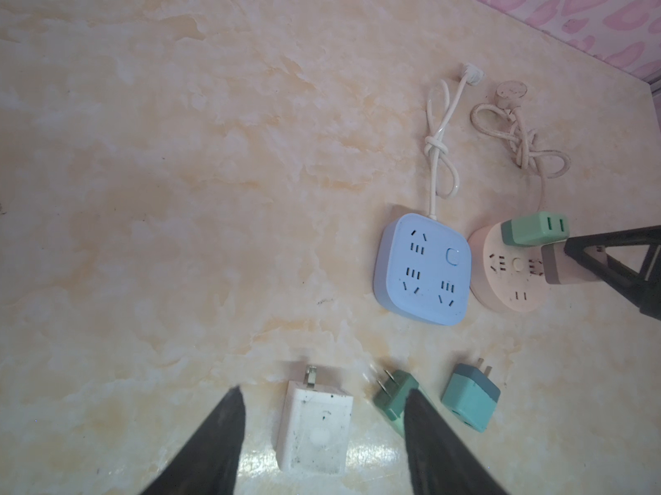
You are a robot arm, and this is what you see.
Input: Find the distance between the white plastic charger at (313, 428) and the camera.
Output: 220 millimeters
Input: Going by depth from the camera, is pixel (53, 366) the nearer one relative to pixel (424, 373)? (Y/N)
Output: Y
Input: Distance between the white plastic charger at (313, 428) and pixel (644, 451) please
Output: 470 millimeters
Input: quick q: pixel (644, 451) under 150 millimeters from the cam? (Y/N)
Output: N
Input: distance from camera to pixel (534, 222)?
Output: 296 millimeters
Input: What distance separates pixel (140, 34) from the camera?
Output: 265 millimeters
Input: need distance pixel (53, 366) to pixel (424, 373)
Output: 322 millimeters
